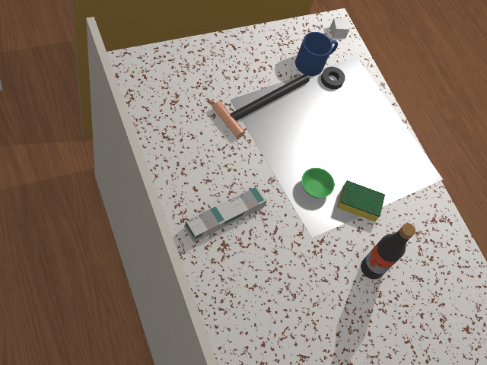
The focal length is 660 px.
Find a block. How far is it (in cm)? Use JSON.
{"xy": [339, 28], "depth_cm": 191.3}
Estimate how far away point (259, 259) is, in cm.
156.9
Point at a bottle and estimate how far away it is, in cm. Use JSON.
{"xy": [386, 252], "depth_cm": 147.2}
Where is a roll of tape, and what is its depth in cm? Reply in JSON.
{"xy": [335, 74], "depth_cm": 186.6}
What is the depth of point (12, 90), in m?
2.495
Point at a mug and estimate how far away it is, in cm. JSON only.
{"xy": [316, 46], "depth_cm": 186.8}
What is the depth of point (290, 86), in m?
1.801
